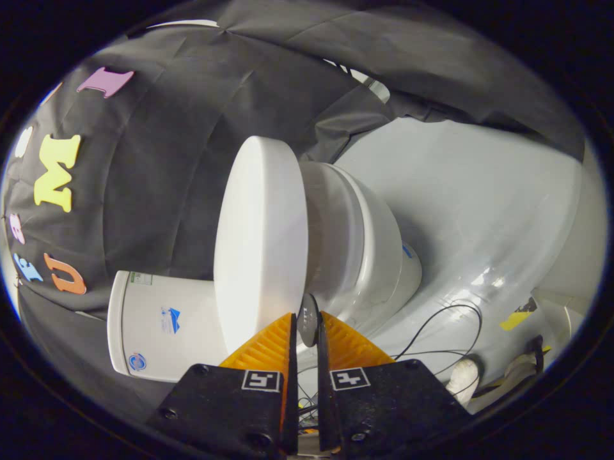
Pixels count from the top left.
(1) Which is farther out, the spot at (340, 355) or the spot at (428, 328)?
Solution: the spot at (428, 328)
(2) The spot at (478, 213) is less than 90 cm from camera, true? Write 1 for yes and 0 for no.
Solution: 1
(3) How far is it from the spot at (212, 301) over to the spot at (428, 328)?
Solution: approximately 57.7 cm
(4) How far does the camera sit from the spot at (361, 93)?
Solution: approximately 65.0 cm
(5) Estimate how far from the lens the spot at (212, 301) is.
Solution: approximately 50.0 cm
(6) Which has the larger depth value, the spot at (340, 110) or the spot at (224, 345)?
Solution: the spot at (340, 110)
